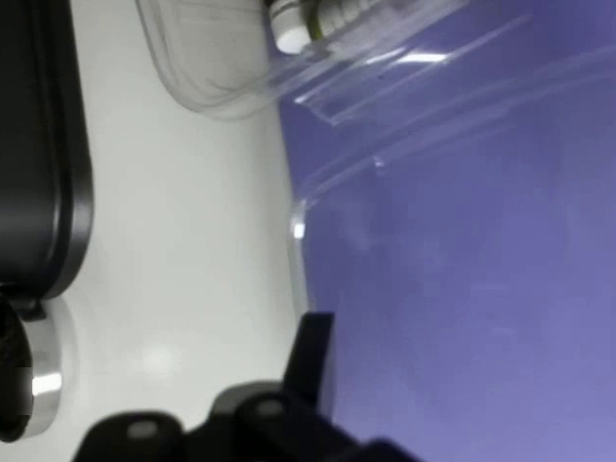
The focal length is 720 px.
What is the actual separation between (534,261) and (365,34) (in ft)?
0.313

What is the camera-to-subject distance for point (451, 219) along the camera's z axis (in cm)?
25.0

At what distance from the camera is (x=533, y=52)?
0.224m

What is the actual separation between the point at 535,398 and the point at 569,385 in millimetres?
14

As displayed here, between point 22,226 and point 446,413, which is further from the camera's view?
point 22,226

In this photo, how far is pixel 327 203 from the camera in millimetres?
291

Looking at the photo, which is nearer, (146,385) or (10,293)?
(146,385)

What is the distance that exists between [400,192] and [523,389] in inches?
3.29

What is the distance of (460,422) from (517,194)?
86mm

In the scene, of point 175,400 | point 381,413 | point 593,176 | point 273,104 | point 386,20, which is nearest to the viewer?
point 593,176

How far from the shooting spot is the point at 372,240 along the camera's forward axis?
0.276 metres

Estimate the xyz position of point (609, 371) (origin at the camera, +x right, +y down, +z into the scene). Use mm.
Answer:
(94, 44, 212)

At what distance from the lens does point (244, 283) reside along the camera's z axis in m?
0.335

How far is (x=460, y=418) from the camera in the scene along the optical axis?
9.94 inches

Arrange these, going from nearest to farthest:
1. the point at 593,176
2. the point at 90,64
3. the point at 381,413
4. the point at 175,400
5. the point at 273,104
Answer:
the point at 593,176 < the point at 381,413 < the point at 273,104 < the point at 175,400 < the point at 90,64

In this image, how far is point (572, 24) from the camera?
214 mm

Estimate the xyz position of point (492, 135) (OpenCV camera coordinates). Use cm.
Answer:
(6.2, -3.2, 23.6)

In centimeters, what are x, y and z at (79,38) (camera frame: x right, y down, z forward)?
(-12.4, -10.6, 41.9)

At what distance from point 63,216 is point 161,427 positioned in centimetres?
32.4

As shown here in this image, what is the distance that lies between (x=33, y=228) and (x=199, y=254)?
0.358ft

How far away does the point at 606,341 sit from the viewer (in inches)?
8.35

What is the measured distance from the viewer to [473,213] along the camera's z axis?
0.797ft

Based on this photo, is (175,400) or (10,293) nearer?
(175,400)
